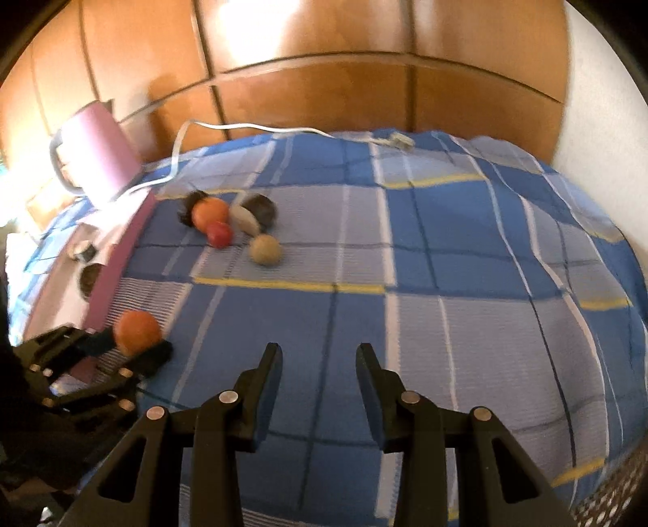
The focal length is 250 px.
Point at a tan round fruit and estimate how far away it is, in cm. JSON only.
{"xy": [266, 251], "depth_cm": 19.6}
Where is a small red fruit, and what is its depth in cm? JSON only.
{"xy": [219, 233], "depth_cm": 21.6}
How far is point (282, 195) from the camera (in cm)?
27.7
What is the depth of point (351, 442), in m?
0.110
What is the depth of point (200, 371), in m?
0.146
